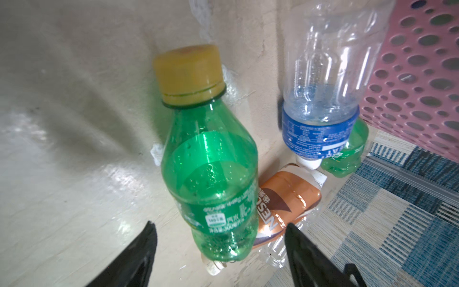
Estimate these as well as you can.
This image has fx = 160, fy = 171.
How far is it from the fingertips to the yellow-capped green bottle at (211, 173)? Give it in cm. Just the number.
3.8

